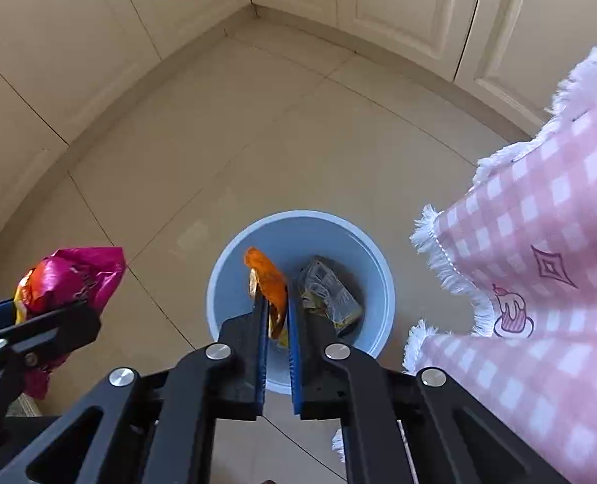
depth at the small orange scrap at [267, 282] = 11.9 centimetres.
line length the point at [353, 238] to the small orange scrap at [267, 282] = 30.8 centimetres.
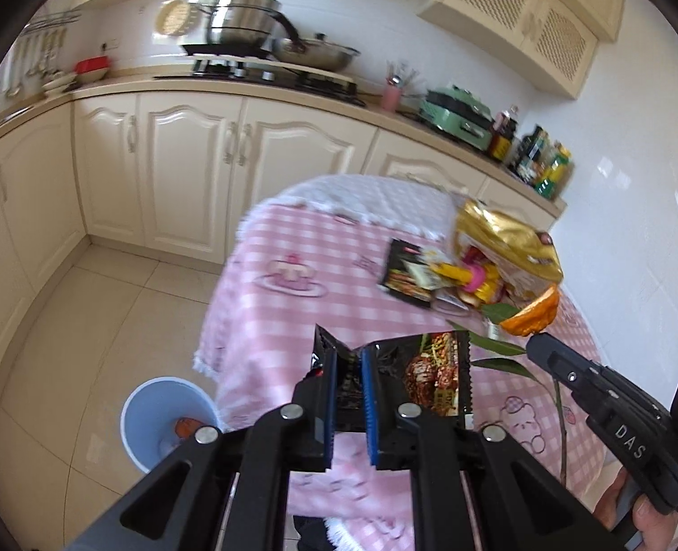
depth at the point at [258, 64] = 71.1 centimetres.
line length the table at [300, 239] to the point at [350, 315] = 9.9 centimetres.
